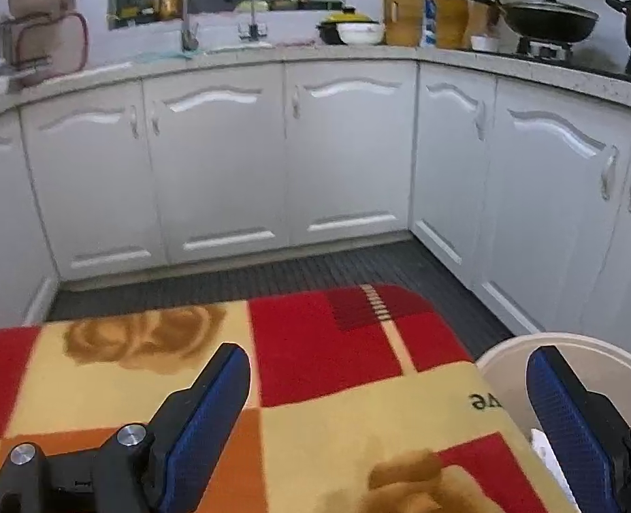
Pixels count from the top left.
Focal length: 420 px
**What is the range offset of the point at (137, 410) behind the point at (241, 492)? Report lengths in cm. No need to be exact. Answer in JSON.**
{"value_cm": 7}

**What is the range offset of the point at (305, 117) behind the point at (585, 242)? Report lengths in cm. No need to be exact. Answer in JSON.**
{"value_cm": 60}

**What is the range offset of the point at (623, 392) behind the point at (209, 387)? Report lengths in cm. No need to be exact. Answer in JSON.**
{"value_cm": 32}

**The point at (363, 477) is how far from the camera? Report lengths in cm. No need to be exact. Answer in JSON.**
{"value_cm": 26}

